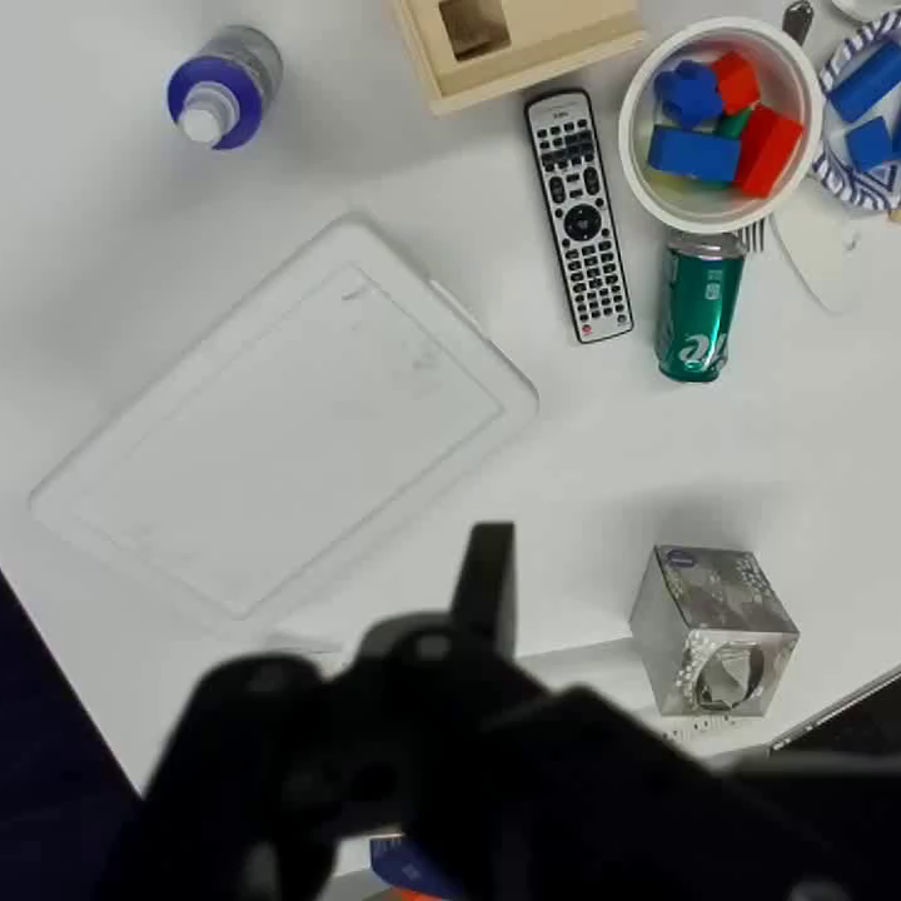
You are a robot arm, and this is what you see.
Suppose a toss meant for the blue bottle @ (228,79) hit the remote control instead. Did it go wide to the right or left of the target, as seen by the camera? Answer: right
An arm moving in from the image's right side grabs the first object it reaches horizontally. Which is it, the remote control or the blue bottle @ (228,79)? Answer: the remote control
